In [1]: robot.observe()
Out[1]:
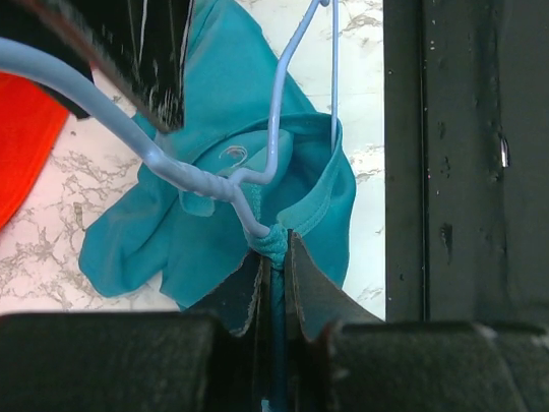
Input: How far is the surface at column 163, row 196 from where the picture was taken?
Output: 0.33 m.
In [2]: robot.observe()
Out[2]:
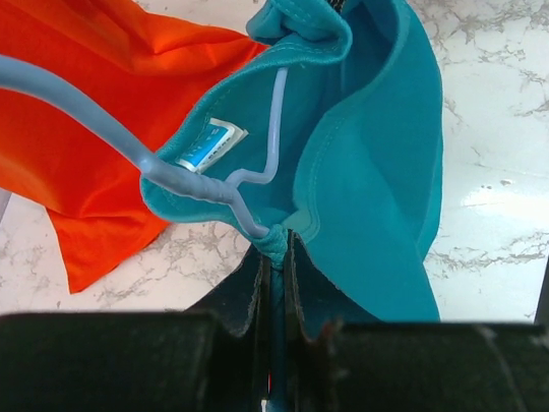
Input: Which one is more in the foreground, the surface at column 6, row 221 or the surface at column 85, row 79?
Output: The surface at column 85, row 79.
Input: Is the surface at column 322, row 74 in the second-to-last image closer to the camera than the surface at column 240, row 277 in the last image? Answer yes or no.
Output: No.
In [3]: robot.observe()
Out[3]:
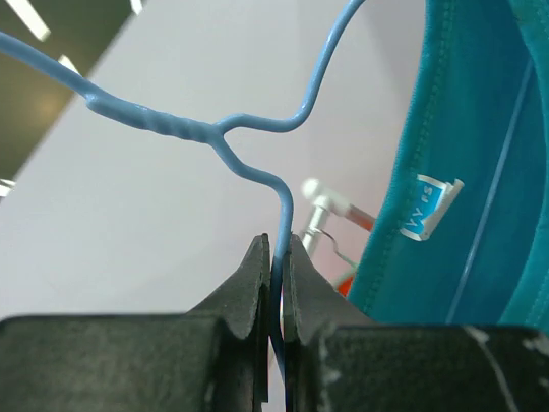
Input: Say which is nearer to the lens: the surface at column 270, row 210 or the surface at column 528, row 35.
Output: The surface at column 528, row 35.
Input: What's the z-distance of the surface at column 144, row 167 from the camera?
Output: 0.66 m.
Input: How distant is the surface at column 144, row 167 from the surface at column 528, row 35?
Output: 0.60 m.
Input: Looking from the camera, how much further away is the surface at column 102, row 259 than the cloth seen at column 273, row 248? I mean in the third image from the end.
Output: 0.24 m.
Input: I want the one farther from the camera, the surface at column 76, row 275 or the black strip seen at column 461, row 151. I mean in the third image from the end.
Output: The surface at column 76, row 275.
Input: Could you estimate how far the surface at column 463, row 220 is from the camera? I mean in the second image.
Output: 0.38 m.
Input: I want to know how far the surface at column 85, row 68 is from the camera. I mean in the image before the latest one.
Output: 0.40 m.
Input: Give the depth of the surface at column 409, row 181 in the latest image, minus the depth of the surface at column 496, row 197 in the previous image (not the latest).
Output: -0.22 m.
